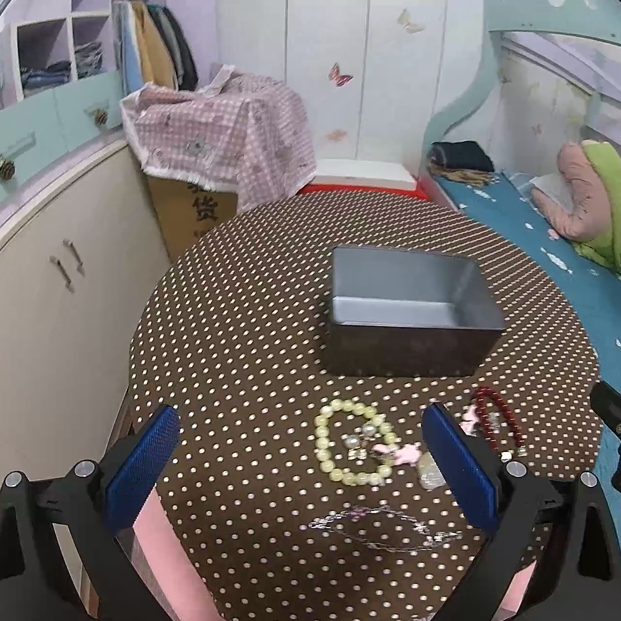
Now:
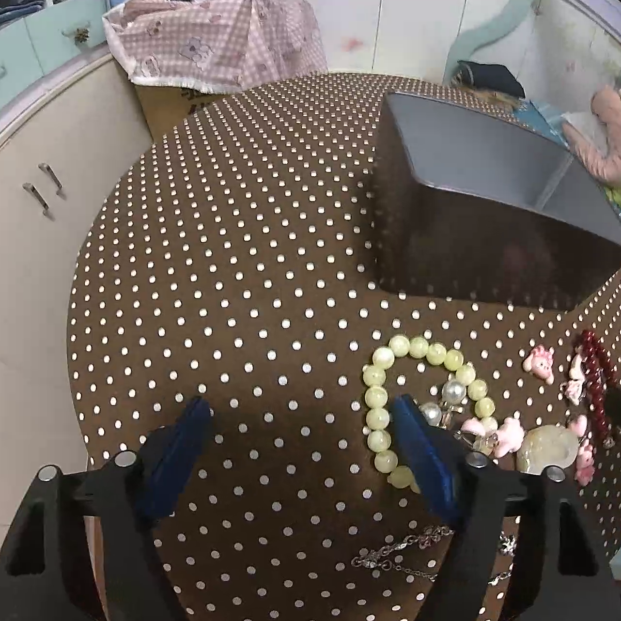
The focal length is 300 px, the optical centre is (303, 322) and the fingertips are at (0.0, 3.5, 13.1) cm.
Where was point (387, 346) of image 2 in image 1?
[328, 405]
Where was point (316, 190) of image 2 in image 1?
[288, 302]
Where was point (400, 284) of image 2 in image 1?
[339, 369]
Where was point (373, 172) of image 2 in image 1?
[326, 287]
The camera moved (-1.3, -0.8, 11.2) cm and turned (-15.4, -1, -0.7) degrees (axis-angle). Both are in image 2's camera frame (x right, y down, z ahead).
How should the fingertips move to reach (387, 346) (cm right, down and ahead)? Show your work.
In image 1: (328, 405)
Lens distortion: small
Corrected for the turn = (328, 405) rotated by (15.4, 1, 0.7) degrees = (332, 323)
Disparity in x = 332 - 387 = -55 px
Pixels from centre = 332 - 303 = 29 px
Depth = (focal length * move right - pixels from centre * move ahead) / disparity = (300 * (-1.3) - 29 * 11.2) / (-55) = (-390 - 324.8) / (-55) = -714.8 / (-55) = 13.0 cm
Right of the camera: about 3.8 cm
Down from the camera: about 1.0 cm
Offset = (right, down, depth) - fingertips = (3.8, 1.0, 13.0) - (0.0, 3.5, 13.1) = (3.8, -2.5, -0.1) cm
Between the fingers? no
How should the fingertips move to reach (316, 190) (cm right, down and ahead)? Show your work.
In image 1: (288, 302)
Lens distortion: too large to triangulate
Estimated depth: about 18.3 cm
Right of the camera: about 0.8 cm
Down from the camera: about -8.6 cm
Offset = (right, down, depth) - fingertips = (0.8, -8.6, 18.3) - (0.0, 3.5, 13.1) = (0.8, -12.1, 5.2) cm
Between the fingers? no
